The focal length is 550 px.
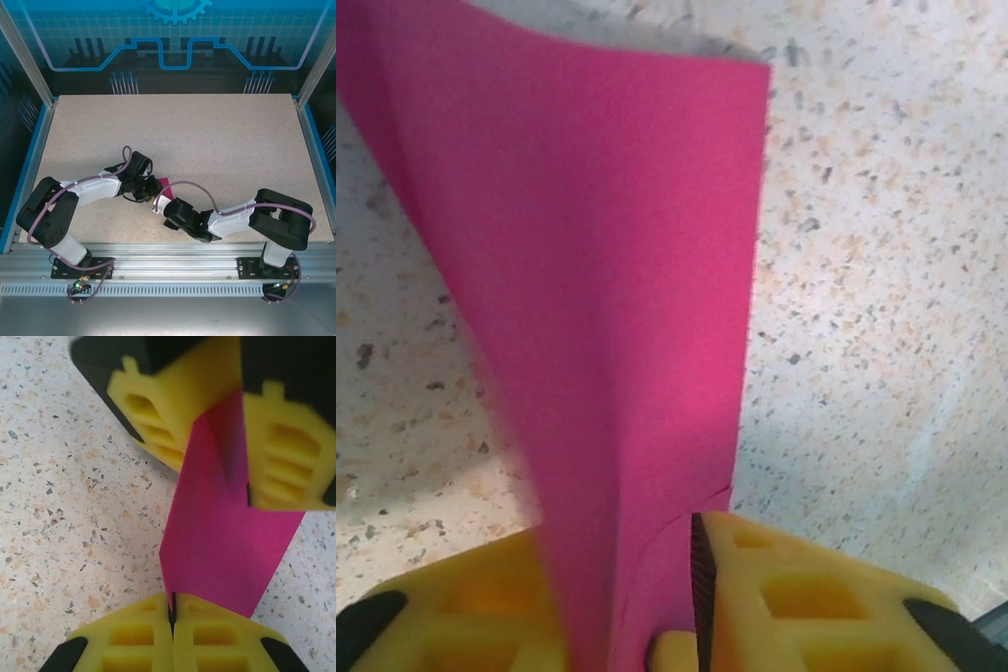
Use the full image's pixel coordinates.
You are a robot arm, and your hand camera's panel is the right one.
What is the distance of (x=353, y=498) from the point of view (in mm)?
91

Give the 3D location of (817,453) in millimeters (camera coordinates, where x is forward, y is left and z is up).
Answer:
(175, -46, -37)

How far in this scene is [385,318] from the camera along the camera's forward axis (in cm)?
8.3

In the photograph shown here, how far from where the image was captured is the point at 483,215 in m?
0.085

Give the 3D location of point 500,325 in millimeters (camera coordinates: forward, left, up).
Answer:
(94, 30, 2)

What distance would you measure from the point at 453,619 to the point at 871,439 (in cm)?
16.4

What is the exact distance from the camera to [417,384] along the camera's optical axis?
90mm

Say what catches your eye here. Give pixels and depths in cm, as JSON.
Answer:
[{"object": "paper", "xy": [621, 281], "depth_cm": 10.5}]

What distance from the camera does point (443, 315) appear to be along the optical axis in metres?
0.088

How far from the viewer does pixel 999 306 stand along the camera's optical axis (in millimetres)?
211

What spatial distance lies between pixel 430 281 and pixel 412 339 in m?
0.010

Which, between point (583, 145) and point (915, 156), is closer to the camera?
point (583, 145)

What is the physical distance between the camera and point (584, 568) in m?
0.070

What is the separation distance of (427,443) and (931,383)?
0.575ft

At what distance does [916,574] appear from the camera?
27.6cm

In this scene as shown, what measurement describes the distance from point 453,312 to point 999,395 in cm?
24.2

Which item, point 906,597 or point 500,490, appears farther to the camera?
point 500,490

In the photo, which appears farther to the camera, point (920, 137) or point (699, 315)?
point (920, 137)
